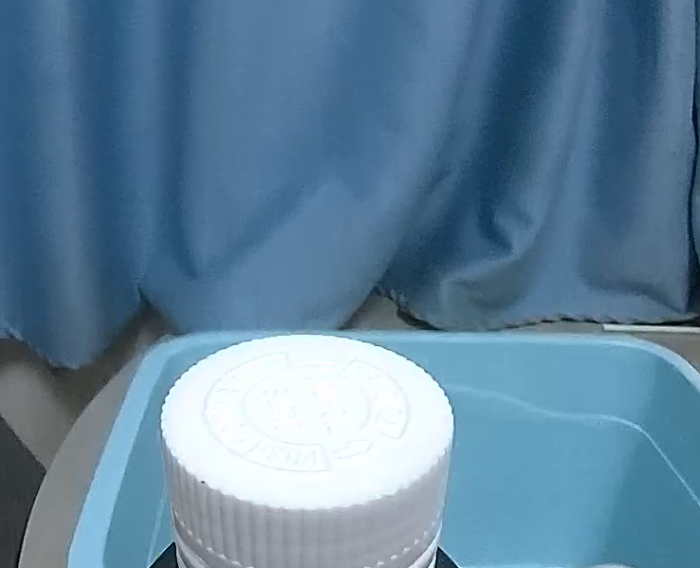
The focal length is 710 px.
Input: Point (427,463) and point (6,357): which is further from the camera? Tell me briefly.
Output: The more distant is point (6,357).
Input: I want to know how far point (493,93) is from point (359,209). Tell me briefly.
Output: Looks like 22.2 centimeters.
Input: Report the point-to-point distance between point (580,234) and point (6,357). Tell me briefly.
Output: About 79.4 centimeters, straight-line.
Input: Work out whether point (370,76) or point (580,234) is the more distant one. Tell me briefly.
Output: It's point (580,234).
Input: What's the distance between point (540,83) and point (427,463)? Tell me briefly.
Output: Straight line: 75.4 centimeters.
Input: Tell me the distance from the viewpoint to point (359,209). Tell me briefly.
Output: The depth is 74.6 centimeters.
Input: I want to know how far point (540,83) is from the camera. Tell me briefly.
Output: 77.5 centimeters, roughly.
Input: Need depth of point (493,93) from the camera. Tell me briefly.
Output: It's 80.2 centimeters away.
